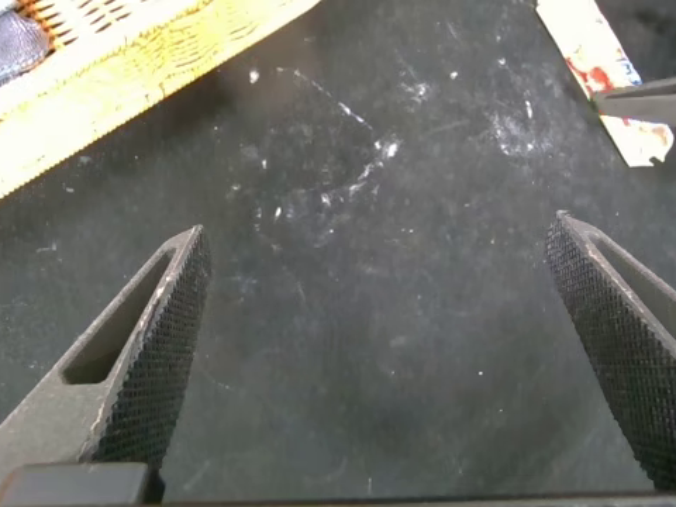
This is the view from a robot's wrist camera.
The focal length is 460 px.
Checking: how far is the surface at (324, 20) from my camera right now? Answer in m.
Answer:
About 0.276 m.
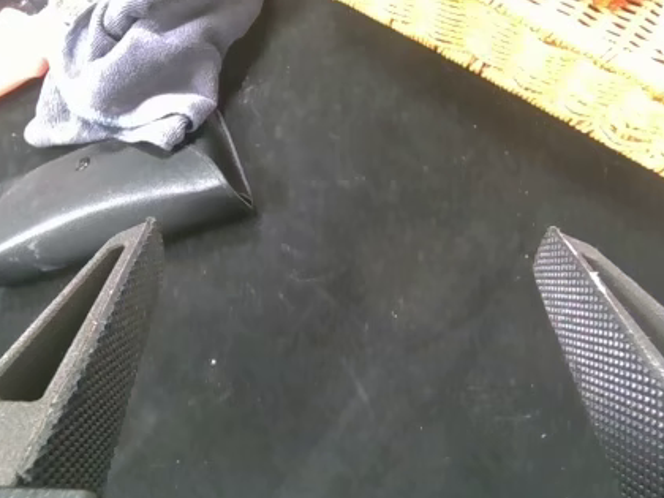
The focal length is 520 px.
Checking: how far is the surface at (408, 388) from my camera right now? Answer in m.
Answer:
About 0.271 m.
